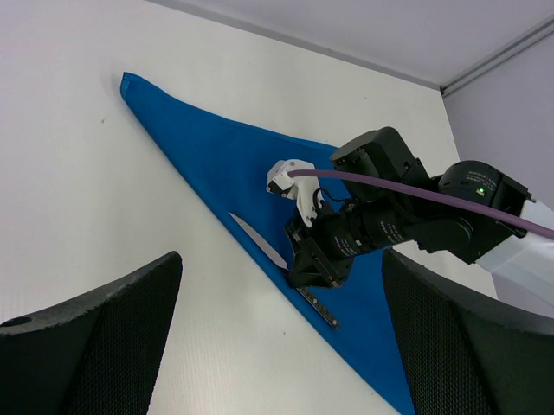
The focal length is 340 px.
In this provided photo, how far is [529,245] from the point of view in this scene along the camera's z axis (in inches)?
10.60

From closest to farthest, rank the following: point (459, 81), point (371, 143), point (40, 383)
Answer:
point (40, 383)
point (371, 143)
point (459, 81)

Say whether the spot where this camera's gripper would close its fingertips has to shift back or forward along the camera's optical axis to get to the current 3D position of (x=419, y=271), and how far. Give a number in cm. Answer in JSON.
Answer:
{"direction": "back", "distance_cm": 3.7}

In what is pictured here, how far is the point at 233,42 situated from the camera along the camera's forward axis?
0.55 meters

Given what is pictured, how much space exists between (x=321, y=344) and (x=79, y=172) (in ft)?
1.27

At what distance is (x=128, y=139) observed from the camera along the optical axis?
42.1cm

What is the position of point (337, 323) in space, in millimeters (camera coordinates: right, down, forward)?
(82, 169, 502)

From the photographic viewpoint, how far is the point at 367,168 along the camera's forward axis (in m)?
0.32

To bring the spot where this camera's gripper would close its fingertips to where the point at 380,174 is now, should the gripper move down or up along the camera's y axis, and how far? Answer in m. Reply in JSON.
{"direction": "up", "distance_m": 0.052}

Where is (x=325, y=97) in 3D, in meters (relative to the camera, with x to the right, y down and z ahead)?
(0.080, -0.208, 0.628)

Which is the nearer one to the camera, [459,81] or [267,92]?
[267,92]

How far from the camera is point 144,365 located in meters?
0.11

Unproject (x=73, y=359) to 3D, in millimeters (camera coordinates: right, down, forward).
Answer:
(-45, 32, 73)

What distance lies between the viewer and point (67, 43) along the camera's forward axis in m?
0.41

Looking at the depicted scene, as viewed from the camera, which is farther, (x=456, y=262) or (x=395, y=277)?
(x=456, y=262)

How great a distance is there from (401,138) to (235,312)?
287 millimetres

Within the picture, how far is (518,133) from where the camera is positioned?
0.77 metres

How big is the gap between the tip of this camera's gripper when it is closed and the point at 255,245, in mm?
323

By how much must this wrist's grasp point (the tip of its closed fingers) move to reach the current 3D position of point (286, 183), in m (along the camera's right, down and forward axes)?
(0.007, -0.047, 0.226)

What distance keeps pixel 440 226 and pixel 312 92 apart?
403 mm

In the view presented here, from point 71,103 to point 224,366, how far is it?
1.193ft

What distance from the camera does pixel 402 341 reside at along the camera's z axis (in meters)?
0.12

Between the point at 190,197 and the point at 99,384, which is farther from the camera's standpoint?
the point at 190,197

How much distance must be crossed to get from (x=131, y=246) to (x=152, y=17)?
333 mm

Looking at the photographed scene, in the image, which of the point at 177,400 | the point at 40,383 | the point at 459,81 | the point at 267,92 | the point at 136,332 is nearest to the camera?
the point at 40,383

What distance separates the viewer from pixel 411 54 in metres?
0.75

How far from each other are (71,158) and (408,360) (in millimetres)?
403
